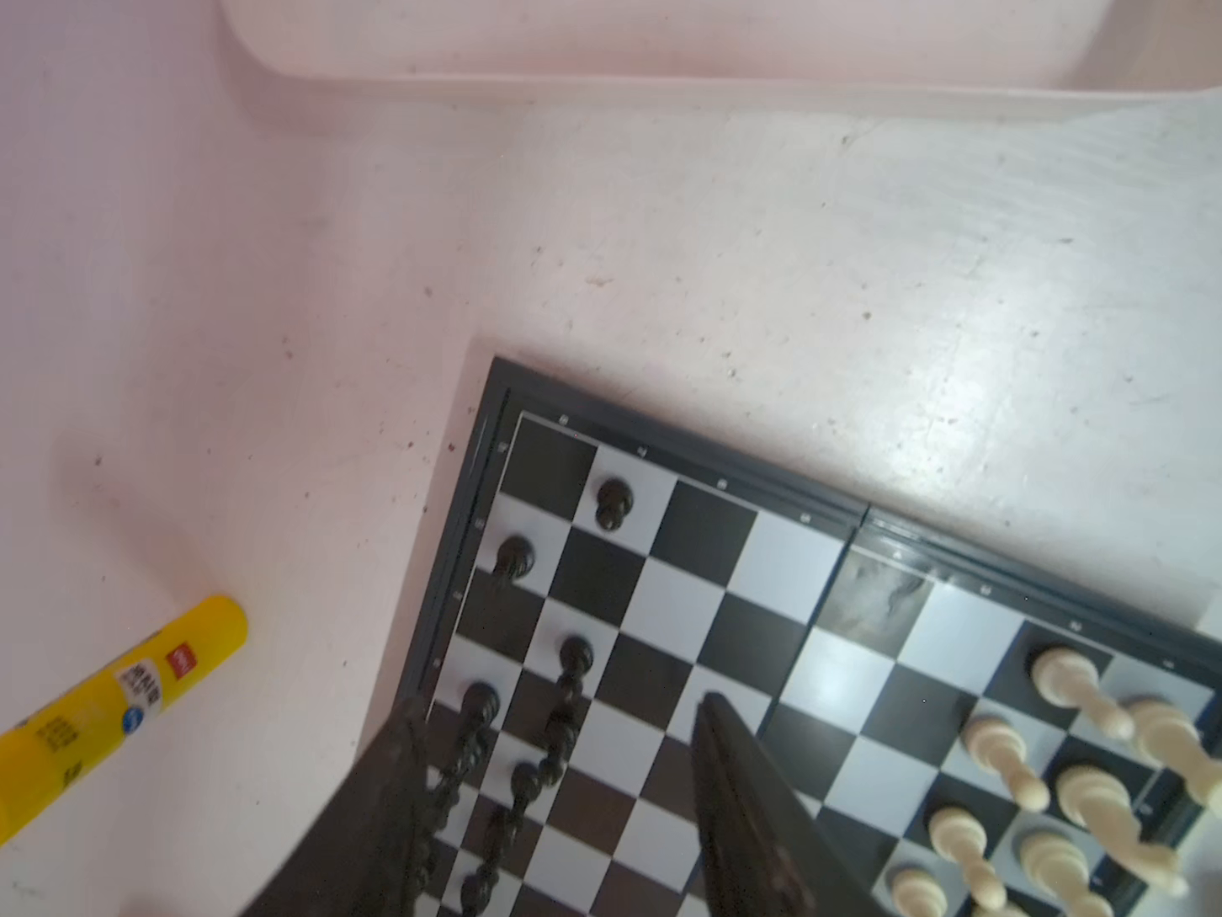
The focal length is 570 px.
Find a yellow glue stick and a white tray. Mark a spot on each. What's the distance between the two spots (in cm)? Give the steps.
Yellow glue stick: pixel (92, 725), depth: about 18.2 cm
White tray: pixel (704, 2), depth: about 17.4 cm
Offset in the image plane: about 28.8 cm
Depth offset = 18.2 - 17.4 = 0.8 cm
Distance = sqrt(offset in the image plane^2 + depth offset^2) = sqrt(28.8^2 + 0.8^2) = 28.8 cm
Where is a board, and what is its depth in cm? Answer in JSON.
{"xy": [704, 582], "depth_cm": 18.7}
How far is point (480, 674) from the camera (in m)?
0.209
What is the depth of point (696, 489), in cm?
18.2
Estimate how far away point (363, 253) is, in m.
0.210
